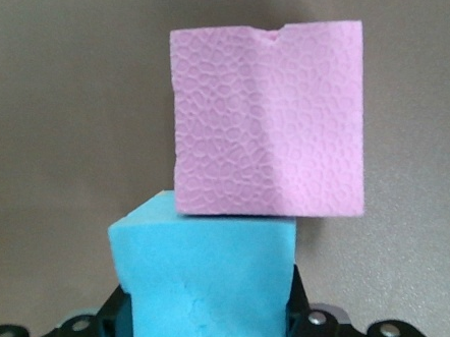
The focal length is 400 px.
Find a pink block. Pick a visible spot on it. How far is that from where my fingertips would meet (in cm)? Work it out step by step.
Where the fingertips would meet: pixel (213, 281), depth: about 16.4 cm
Pink block: pixel (268, 101), depth: about 12.0 cm
Ahead = object depth - fingertip depth = 12.0 - 16.4 = -4.4 cm
Right of the fingertips: about 1.9 cm
Down from the fingertips: about -7.1 cm
Total distance = sqrt(ahead^2 + right^2 + down^2) = sqrt((-4.4)^2 + 1.9^2 + (-7.1)^2) = 8.6 cm
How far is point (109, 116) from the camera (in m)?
0.19
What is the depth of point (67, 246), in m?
0.19
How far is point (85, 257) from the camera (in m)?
0.19
